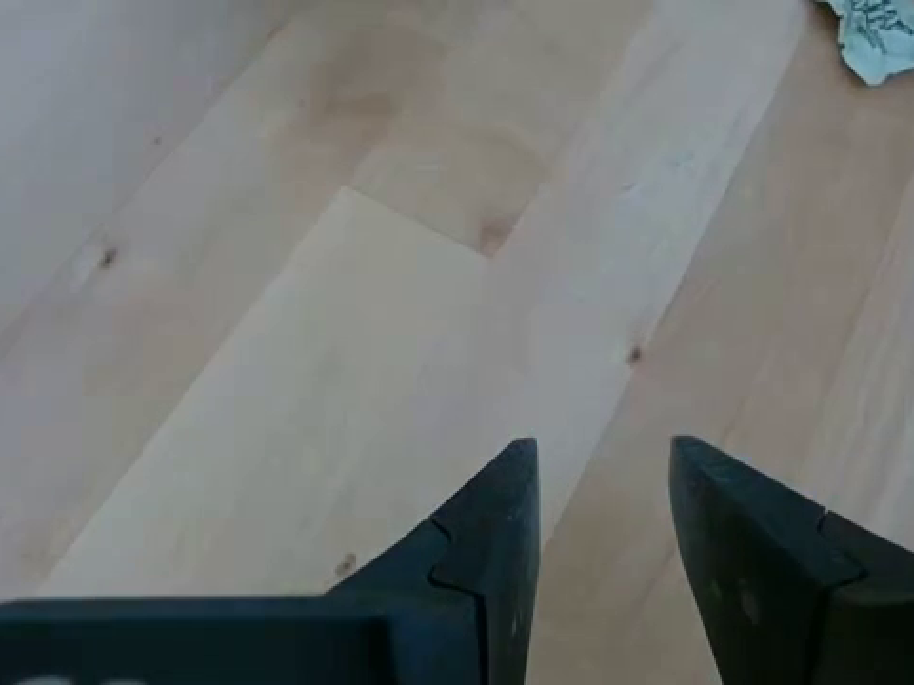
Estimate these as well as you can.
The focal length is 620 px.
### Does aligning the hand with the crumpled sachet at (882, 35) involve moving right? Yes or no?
Yes.

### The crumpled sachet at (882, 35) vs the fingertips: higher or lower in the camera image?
Higher.

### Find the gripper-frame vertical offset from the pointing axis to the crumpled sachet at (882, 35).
Up 0.08 m.

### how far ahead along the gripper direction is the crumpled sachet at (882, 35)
0.12 m.

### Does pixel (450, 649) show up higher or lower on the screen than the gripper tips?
Lower.

